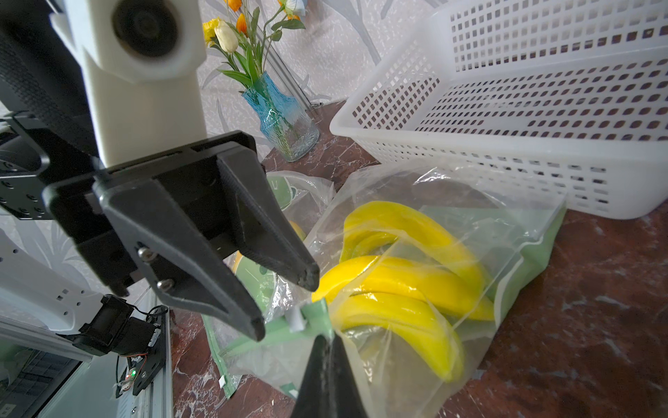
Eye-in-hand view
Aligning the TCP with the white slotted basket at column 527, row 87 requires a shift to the right.
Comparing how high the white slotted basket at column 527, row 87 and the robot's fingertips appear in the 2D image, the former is higher.
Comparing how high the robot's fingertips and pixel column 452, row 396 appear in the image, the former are higher.
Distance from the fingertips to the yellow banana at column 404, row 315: 9.2cm.
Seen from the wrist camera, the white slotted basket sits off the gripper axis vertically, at 8.5cm up.
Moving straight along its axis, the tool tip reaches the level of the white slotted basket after 27.6cm.
